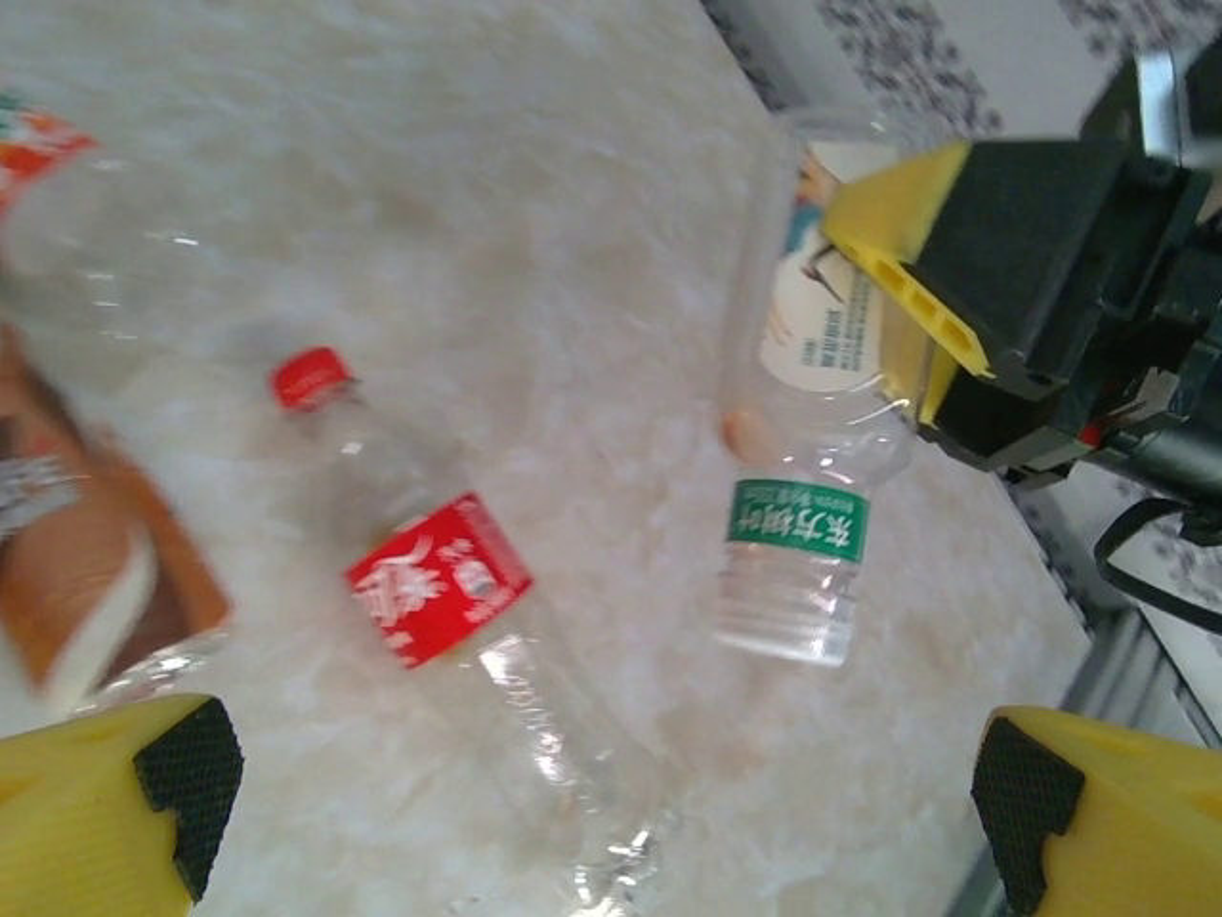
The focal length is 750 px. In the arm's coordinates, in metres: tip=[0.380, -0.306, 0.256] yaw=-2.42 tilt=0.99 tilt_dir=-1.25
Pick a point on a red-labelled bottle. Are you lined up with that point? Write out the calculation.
Red-labelled bottle: at (440, 583)
Where the gripper would land, going straight down: (276, 775)
Error right in the image ≈ 0.035 m
Error up in the image ≈ 0.065 m
Image right, in the arm's axes = (cos(yaw), sin(yaw)) = (cos(-2.42), sin(-2.42)) = (-0.751, -0.661)
Image up, in the arm's axes = (-sin(yaw), cos(yaw)) = (0.661, -0.751)
Move = error right × image right + error up × image up = 0.035 × (-0.751, -0.661) + 0.065 × (0.661, -0.751) = (0.017, -0.072) m
New position = tip + move = (0.380, -0.306) + (0.017, -0.072) = (0.397, -0.378) m
Length of the move = √(0.017² + (-0.072)²) = 0.074 m
Lined up (within 0.02 m)? 0.074 ≥ 0.02, so no
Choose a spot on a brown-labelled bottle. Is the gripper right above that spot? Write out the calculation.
Brown-labelled bottle: at (96, 554)
Where the gripper would land, going straight down: (276, 775)
Error right in the image ≈ -0.071 m
Error up in the image ≈ 0.059 m
Image right, in the arm's axes = (cos(yaw), sin(yaw)) = (cos(-2.42), sin(-2.42)) = (-0.751, -0.661)
Image up, in the arm's axes = (-sin(yaw), cos(yaw)) = (0.661, -0.751)
Move = error right × image right + error up × image up = -0.071 × (-0.751, -0.661) + 0.059 × (0.661, -0.751) = (0.092, 0.003) m
New position = tip + move = (0.380, -0.306) + (0.092, 0.003) = (0.472, -0.303) m
Length of the move = √(0.092² + 0.003²) = 0.092 m
Lined up (within 0.02 m)? 0.092 ≥ 0.02, so no
